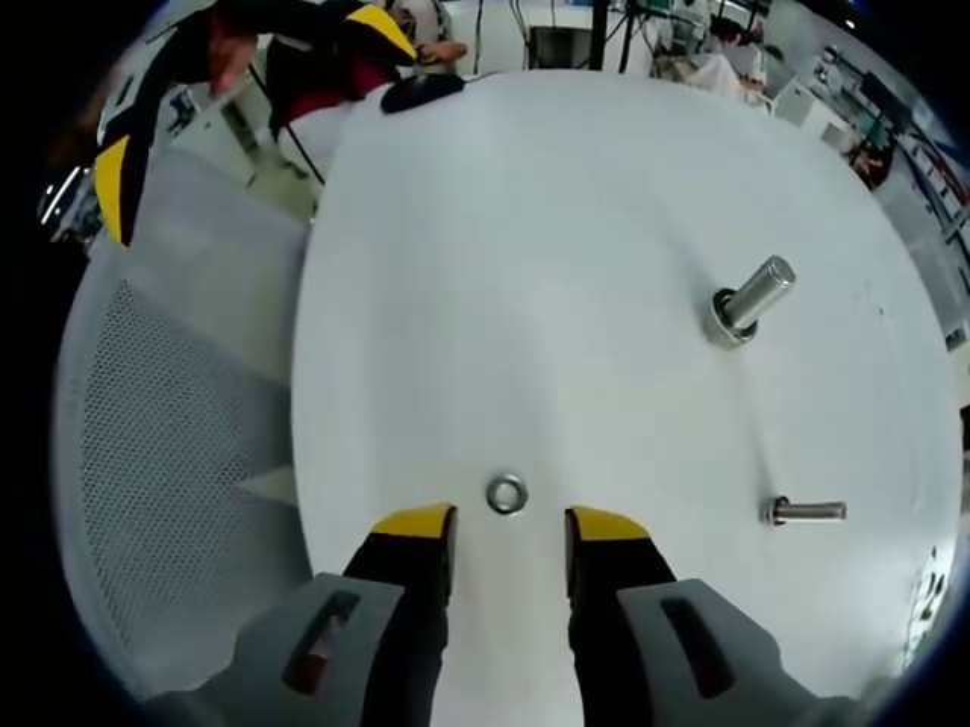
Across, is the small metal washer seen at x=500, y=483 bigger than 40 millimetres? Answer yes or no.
No.
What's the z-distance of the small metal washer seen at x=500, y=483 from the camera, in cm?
Roughly 14.1 centimetres from the viewpoint.
